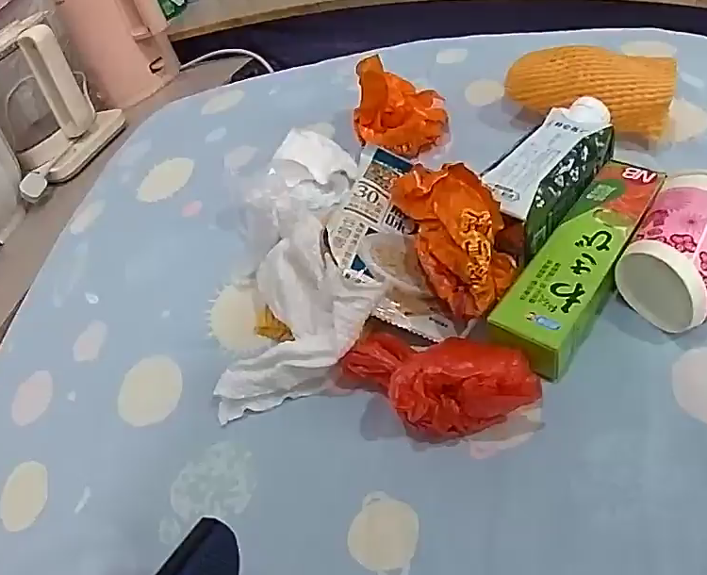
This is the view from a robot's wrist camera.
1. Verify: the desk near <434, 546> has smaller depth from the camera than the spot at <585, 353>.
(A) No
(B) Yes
(B) Yes
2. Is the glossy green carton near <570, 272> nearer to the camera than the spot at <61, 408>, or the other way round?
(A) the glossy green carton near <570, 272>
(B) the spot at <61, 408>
(A) the glossy green carton near <570, 272>
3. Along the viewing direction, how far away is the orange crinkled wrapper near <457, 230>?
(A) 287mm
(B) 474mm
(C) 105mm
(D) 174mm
(A) 287mm
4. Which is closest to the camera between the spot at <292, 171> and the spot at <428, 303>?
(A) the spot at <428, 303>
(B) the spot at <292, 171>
(A) the spot at <428, 303>
